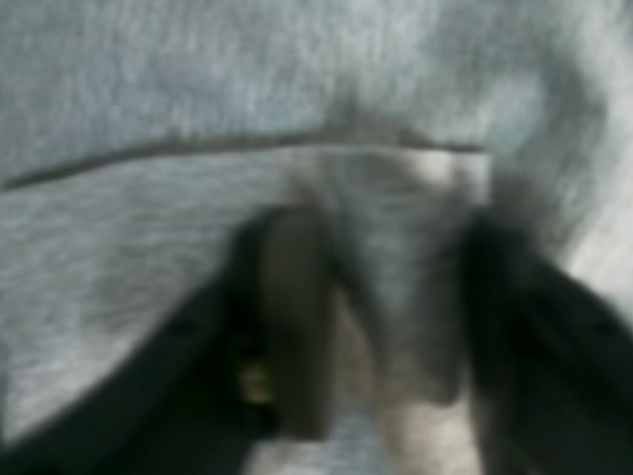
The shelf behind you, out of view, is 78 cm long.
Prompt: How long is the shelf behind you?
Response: The shelf behind me is 78 cm long.

Prompt: Quick one: how much further out is the surface at (374, 369) than the surface at (520, 319)?
Response: 2.4cm

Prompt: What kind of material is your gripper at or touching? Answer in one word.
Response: Fabric

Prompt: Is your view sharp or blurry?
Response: The view is quite blurry, with little fine detail visible.

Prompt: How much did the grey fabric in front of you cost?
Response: I can't tell its price from the photo.

